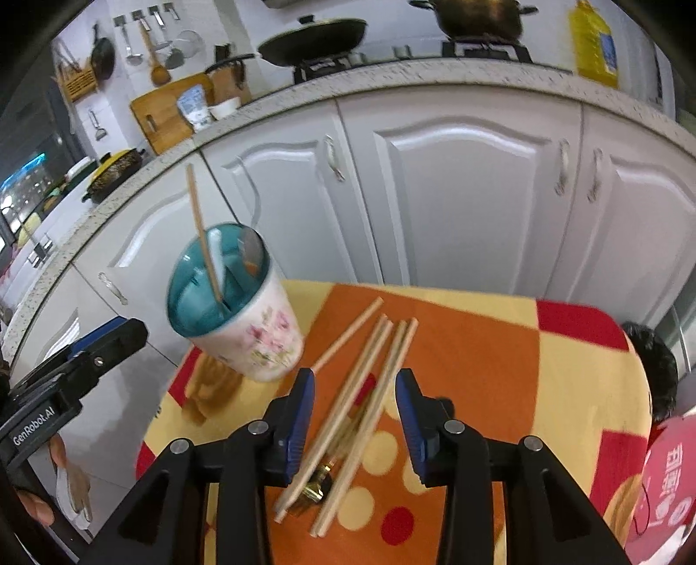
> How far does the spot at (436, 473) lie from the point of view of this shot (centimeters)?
Approximately 6.7 cm.
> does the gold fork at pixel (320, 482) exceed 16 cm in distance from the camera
yes
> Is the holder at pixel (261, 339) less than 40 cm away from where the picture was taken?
yes
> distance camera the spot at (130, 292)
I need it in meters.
Depth: 0.500 m.
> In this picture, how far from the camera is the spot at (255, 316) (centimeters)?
Its depth is about 21.6 cm.
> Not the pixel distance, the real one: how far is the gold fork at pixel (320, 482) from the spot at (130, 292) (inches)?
Roughly 24.8 in.
